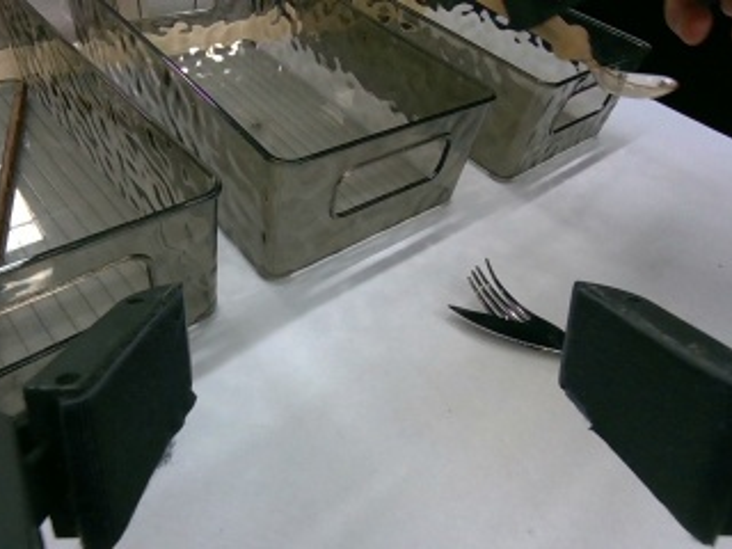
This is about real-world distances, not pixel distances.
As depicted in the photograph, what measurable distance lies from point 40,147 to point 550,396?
1.054 feet

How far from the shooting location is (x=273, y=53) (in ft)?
1.398

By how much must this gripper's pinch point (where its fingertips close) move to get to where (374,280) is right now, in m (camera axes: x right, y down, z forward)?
(0.000, -0.003, 0.160)

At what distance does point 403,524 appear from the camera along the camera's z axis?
188mm

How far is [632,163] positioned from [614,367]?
1.316 ft

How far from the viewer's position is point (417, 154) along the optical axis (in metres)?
0.343

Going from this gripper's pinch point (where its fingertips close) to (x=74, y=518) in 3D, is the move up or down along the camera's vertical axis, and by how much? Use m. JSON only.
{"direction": "down", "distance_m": 0.026}

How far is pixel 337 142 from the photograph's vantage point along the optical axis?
1.167 feet

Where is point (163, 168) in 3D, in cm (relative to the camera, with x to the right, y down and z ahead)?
(-9.1, -4.8, 21.6)

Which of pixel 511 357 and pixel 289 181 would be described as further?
pixel 511 357

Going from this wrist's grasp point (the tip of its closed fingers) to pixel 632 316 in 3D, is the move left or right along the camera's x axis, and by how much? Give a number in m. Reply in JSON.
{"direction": "right", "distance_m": 0.039}

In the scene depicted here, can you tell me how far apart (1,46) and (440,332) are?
33.9cm

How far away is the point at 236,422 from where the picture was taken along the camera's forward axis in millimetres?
202

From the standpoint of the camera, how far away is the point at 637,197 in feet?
1.271

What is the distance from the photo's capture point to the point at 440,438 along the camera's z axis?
0.708 feet

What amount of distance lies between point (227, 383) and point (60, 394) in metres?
0.159

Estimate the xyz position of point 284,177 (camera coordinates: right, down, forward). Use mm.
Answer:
(-35, -41, 208)

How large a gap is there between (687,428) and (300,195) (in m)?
0.178

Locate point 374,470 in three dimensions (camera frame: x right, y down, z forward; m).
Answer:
(0.003, 0.079, 0.200)

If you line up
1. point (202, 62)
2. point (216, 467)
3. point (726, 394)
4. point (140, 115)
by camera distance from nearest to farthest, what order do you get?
point (726, 394)
point (216, 467)
point (140, 115)
point (202, 62)

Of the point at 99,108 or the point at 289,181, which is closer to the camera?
the point at 289,181

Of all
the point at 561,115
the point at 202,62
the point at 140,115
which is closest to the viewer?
the point at 140,115

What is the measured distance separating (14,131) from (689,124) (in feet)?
1.910

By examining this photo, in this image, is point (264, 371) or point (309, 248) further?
point (309, 248)

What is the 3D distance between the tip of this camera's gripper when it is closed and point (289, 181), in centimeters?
11.5

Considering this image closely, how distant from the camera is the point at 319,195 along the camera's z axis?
23.1 centimetres

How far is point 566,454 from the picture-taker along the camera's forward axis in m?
0.224
